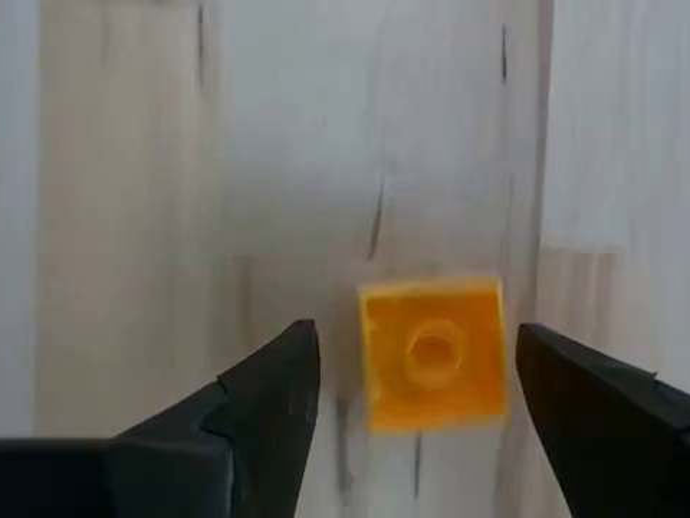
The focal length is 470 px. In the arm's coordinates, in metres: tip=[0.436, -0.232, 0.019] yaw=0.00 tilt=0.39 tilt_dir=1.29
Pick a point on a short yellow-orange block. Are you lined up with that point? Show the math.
Short yellow-orange block: pixel (433, 330)
Where the gripper would land: (426, 340)
Offset right in the picture ≈ 0.001 m
Offset up in the picture ≈ 0.003 m
Picture right, in the arm's axes = (cos(yaw), sin(yaw)) = (cos(0.00), sin(0.00)) = (1.000, 0.000)
Picture up, in the arm's axes = (-sin(yaw), cos(yaw)) = (0.000, 1.000)
Move = offset right · picture right + offset up · picture up = 0.001 · (1.000, 0.000) + 0.003 · (0.000, 1.000) = (0.001, 0.003) m
Goal = tip + move = (0.436, -0.232) + (0.001, 0.003) = (0.437, -0.229) m
Length of the move = √(0.001² + 0.003²) = 0.003 m
Lined up (within 0.02 m)? 0.003 < 0.02, so yes
